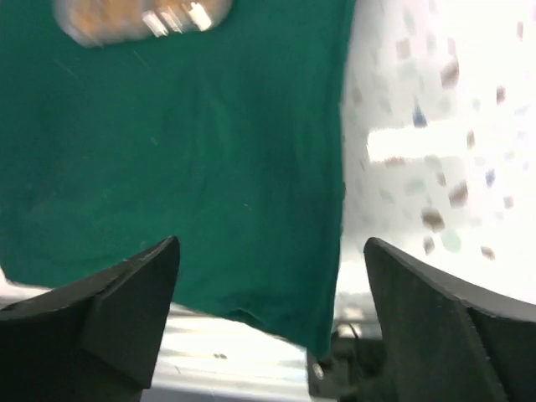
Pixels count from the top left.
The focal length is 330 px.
Is the target, the green cloth at (198, 137), left or right of where the fingers are?
Answer:
Left
